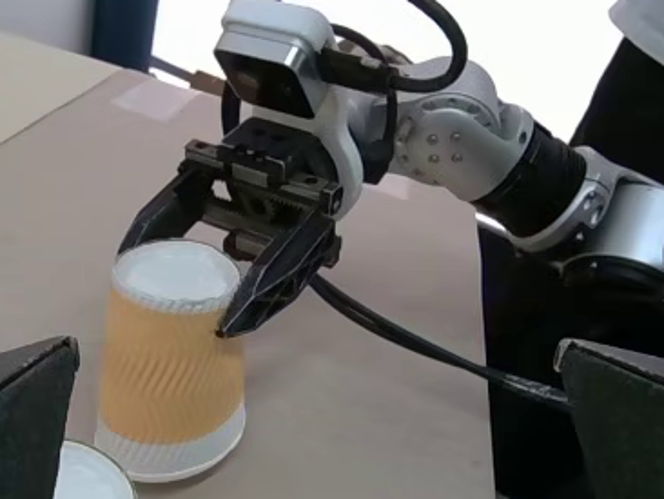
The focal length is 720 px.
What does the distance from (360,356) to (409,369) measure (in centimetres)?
2.9

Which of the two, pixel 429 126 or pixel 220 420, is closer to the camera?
pixel 220 420

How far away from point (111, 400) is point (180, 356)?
0.04 meters

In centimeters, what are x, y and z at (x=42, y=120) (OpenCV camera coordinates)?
(-24.6, -11.0, 59.7)

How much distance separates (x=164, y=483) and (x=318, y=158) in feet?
0.54

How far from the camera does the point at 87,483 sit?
19.0cm

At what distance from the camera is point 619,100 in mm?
891

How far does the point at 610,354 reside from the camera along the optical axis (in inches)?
3.72

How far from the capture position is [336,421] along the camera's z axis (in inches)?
14.22

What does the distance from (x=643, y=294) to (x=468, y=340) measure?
4.01 inches

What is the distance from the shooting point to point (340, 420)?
36.3cm

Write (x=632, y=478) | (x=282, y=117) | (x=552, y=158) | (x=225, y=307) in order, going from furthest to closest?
(x=552, y=158) → (x=282, y=117) → (x=225, y=307) → (x=632, y=478)

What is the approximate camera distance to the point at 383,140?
1.222 feet

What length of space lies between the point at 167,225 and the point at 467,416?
7.53 inches

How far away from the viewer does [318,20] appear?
1.020ft

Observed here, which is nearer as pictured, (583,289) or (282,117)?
(282,117)

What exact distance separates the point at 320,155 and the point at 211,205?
65mm

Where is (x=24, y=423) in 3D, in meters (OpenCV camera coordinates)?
(-0.035, 0.020, 0.077)

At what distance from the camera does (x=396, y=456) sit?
0.35 metres

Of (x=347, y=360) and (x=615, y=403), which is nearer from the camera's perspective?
(x=615, y=403)

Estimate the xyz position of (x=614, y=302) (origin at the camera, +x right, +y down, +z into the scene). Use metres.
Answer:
(0.165, 0.032, 0.435)

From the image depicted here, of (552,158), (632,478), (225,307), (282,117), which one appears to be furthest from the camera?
(552,158)

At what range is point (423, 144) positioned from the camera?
15.71 inches
